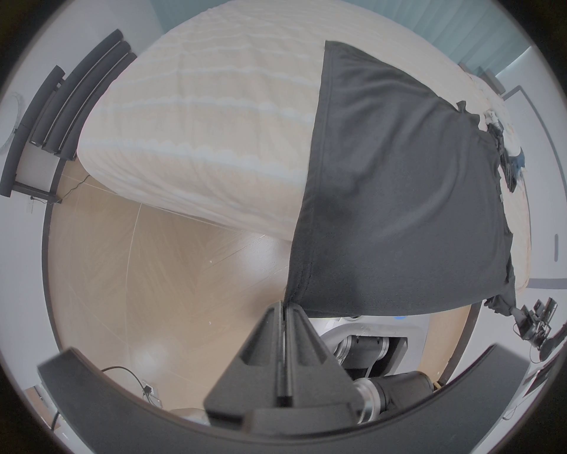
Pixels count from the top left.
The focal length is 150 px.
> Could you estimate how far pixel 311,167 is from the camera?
152 mm
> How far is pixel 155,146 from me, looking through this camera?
150 mm
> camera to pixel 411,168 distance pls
151 mm
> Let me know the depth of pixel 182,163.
163 mm
